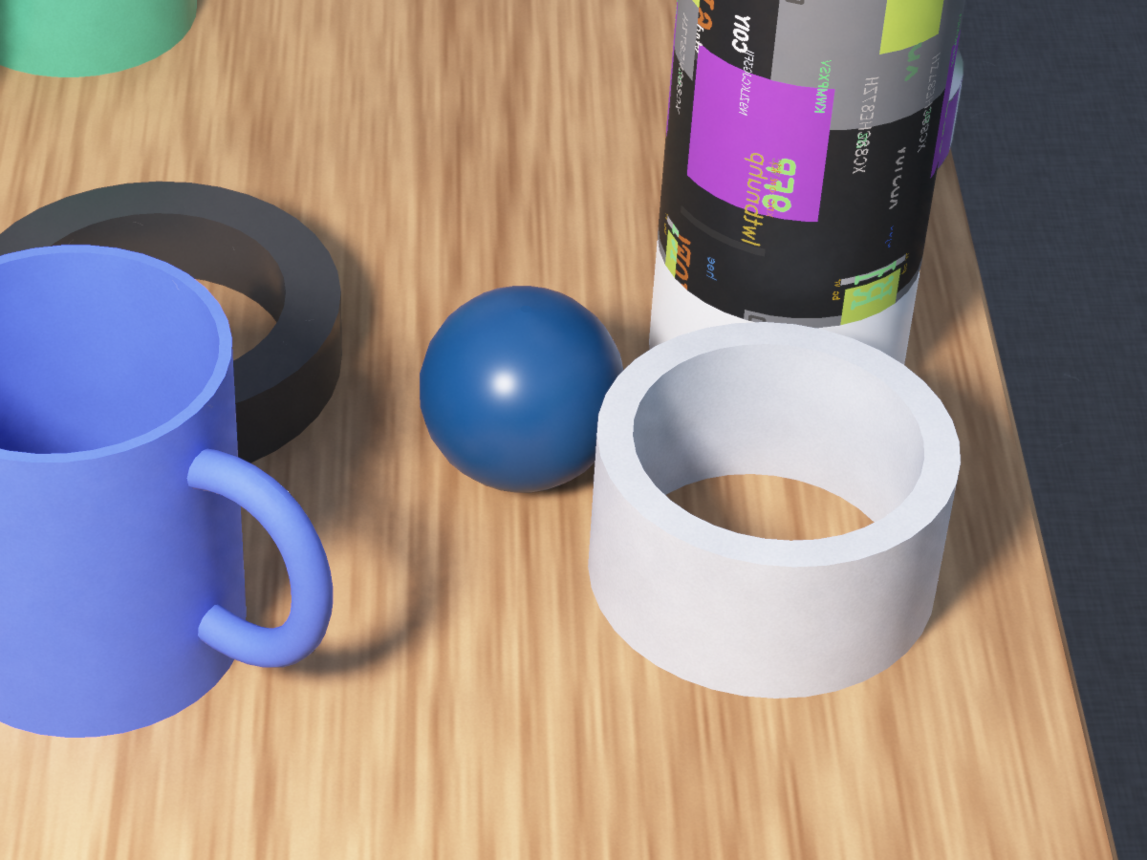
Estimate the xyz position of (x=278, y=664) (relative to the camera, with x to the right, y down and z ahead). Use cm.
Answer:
(-7.3, 5.8, 66.5)

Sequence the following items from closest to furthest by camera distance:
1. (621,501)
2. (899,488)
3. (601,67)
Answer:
(621,501) → (899,488) → (601,67)

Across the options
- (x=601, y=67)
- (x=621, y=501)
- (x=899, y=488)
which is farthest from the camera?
(x=601, y=67)

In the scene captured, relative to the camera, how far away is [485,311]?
0.72m

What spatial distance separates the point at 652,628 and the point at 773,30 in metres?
0.16

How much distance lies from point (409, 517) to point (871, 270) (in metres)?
0.14

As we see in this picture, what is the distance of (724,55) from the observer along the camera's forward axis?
70.1 centimetres

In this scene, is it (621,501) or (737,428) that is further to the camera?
(737,428)

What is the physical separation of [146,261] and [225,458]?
6.5 cm

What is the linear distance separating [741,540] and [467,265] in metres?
0.19

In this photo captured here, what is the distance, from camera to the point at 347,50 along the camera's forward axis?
0.91 m

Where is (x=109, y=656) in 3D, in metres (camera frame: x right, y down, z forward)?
(-0.114, 0.056, 0.662)

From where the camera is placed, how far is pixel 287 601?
2.354 ft

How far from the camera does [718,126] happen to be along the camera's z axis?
0.72m

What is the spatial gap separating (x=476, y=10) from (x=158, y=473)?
0.34m

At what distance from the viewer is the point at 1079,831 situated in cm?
67.1

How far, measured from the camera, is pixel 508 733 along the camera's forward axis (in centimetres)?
68.6

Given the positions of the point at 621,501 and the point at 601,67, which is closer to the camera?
the point at 621,501

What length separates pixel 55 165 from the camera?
33.67 inches

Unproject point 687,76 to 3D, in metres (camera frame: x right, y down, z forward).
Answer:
(0.030, -0.094, 0.720)

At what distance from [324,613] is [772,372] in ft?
0.52

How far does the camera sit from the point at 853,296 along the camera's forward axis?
0.74 m
